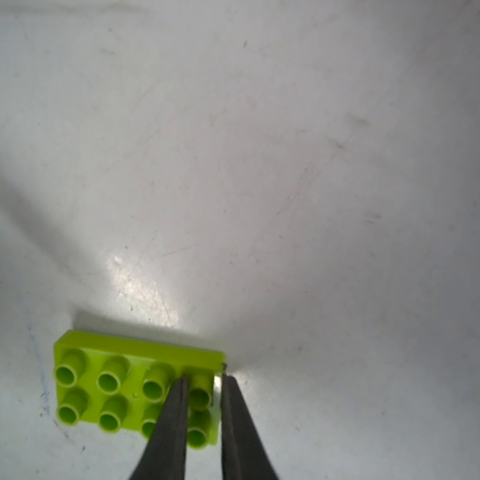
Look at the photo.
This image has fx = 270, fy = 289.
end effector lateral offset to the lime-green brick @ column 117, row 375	1.3 inches left.
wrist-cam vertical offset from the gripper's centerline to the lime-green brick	0.3 inches up.
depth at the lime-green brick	3.6 inches.
